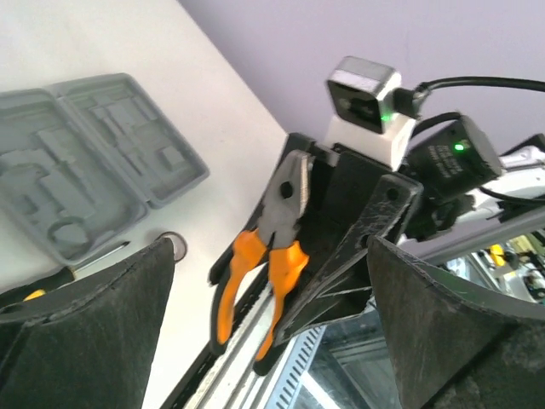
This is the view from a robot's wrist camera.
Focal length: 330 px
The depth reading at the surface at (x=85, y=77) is 47 cm.
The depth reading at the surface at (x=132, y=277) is 11 cm.
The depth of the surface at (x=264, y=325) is 48 cm.
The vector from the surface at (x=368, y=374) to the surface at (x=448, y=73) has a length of 63 cm.
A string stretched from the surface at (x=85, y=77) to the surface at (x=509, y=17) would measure 68 cm.
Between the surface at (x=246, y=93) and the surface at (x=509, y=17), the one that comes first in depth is the surface at (x=509, y=17).
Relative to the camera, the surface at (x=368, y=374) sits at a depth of 70 cm.
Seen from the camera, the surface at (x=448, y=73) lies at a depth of 63 cm.
